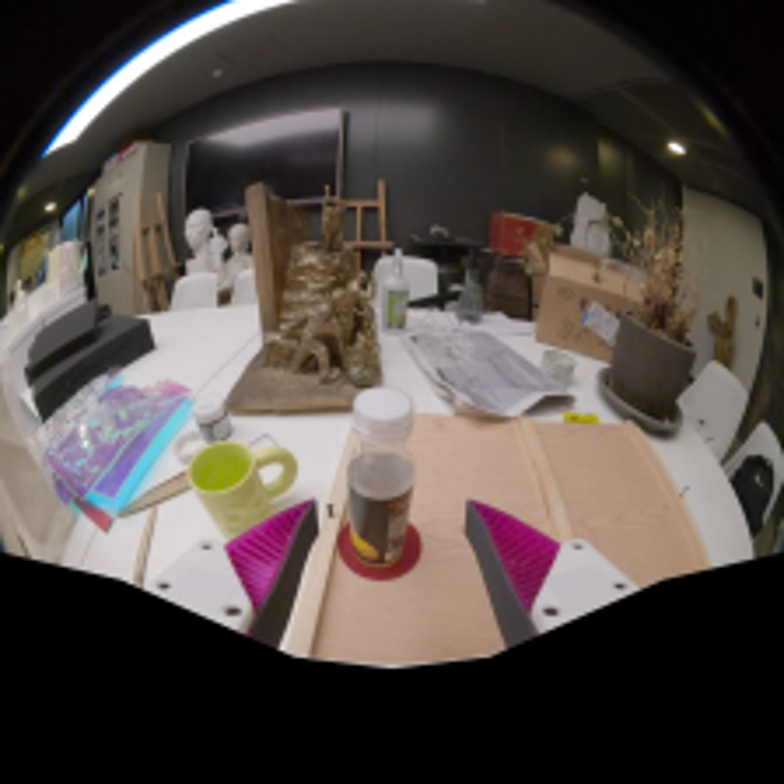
Before I do anything, I need to know how wide the white-lidded jar at x=383, y=470 is. Give it in cm. Roughly is fine.
5 cm
Can you tell how far the white-lidded jar at x=383, y=470 is from the camera in cm? Roughly is fine.
21 cm
